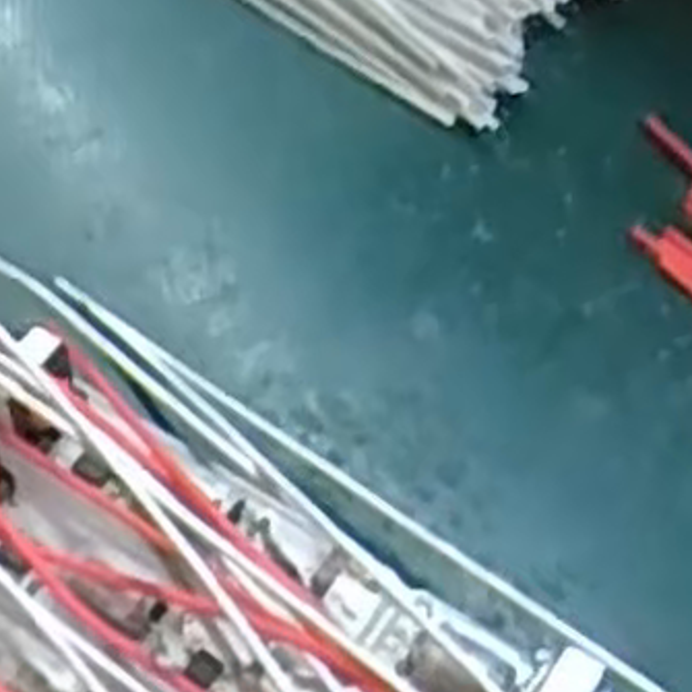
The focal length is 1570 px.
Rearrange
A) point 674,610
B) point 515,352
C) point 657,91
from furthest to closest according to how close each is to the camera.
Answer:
point 657,91 → point 515,352 → point 674,610

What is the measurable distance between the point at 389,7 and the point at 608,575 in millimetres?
98

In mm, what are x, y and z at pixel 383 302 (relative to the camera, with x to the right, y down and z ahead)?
(5, -6, 219)

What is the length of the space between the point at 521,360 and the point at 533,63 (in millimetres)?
52

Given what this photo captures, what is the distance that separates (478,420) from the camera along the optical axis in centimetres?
20.9

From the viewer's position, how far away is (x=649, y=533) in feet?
0.653

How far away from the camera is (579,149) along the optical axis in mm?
233

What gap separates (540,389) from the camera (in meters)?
0.211

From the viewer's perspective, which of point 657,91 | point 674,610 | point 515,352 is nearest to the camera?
point 674,610

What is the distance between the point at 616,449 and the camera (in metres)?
0.206

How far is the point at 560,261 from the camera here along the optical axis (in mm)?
223

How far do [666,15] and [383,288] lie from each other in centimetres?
6.9

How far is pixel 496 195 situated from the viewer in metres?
0.228

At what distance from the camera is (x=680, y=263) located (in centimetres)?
22.1

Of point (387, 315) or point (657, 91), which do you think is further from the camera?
point (657, 91)

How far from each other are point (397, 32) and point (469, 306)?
1.96 inches

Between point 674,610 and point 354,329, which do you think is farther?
point 354,329

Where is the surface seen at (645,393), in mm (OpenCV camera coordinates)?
(39, 6, 210)

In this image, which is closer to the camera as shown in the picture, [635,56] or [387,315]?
[387,315]

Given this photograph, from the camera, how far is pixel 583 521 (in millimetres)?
200

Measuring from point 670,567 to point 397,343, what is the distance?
46 millimetres

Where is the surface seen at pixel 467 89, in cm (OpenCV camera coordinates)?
(1.8, -3.8, 23.6)

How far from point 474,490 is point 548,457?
0.011 metres
